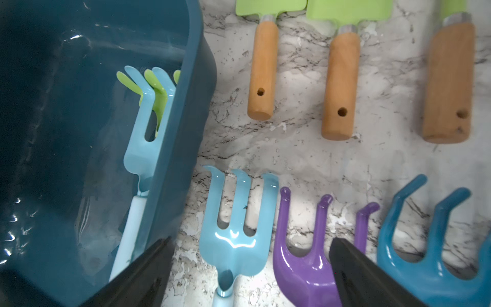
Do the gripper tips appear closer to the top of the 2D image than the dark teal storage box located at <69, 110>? No.
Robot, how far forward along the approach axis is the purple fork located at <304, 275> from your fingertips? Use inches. About 0.9 inches, forward only.
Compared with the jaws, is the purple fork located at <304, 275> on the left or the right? Easy: right.
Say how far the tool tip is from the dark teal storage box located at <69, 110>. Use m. I'd put it at 0.260 metres.
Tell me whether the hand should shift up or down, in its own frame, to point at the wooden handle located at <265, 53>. The gripper should go up.
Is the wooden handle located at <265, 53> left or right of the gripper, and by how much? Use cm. Should be 1.4 centimetres right.
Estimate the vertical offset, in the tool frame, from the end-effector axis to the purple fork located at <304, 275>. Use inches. Go 2.3 inches down.
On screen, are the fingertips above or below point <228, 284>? The fingertips appear above point <228, 284> in the shot.
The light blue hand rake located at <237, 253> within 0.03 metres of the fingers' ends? no
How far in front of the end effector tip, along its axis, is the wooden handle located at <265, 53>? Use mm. Estimated 106 millimetres.
